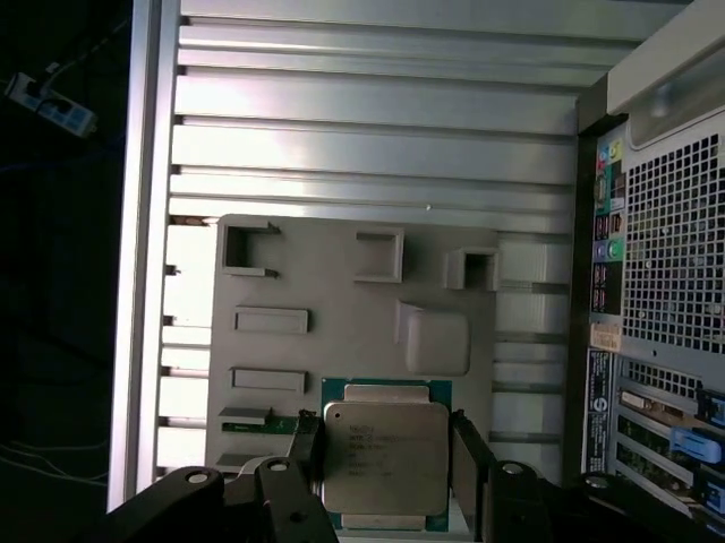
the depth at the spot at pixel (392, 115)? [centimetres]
The distance from the camera to the spot at pixel (392, 115) is 35.4 cm.

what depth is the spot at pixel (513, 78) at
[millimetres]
The estimated depth of the spot at pixel (513, 78) from the camera is 355 mm.

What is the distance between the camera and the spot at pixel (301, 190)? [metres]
The camera sees the spot at pixel (301, 190) at a depth of 0.354 m.

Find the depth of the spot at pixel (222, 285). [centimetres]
The z-distance from the camera to the spot at pixel (222, 285) is 34.6 cm.

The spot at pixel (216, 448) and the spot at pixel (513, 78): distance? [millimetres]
The real-world distance between the spot at pixel (216, 448) and the spot at pixel (513, 78) is approximately 372 mm.

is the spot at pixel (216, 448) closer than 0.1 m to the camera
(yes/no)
No

